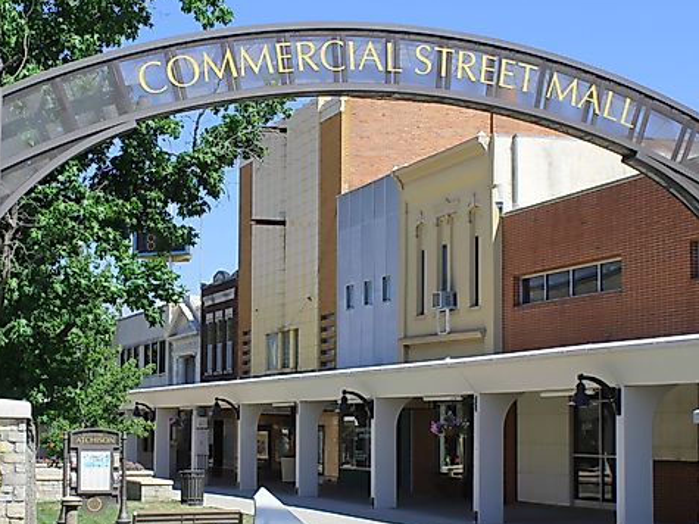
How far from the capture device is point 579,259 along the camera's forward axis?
31.5 m

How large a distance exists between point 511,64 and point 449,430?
25.1 meters

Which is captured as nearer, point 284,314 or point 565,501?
point 565,501

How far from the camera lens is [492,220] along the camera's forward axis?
34907mm

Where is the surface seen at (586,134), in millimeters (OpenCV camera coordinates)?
(2579, -1386, 17072)

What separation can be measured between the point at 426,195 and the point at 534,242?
17.9ft

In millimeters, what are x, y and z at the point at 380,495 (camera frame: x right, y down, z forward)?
(707, 5342, 35789)

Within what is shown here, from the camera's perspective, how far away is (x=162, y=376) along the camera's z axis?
69935mm

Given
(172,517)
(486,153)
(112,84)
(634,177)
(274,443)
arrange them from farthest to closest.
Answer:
(274,443) > (486,153) > (634,177) > (172,517) > (112,84)

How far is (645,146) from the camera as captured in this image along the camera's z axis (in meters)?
17.3

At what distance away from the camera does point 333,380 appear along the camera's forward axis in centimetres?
3763

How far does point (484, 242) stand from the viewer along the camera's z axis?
3528 centimetres

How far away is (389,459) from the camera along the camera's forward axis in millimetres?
35793

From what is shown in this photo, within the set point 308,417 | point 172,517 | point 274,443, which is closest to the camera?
point 172,517

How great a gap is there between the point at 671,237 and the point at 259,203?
83.6ft

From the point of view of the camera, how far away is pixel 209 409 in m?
52.1

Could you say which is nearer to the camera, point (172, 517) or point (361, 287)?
point (172, 517)

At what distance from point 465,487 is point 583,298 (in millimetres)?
10788

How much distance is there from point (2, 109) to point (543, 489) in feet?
78.3

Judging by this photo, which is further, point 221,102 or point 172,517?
point 172,517

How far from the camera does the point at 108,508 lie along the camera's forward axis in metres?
34.5

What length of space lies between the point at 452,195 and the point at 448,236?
101 cm

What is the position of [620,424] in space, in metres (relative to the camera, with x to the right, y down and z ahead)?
(4.47, 2.69, 25.91)
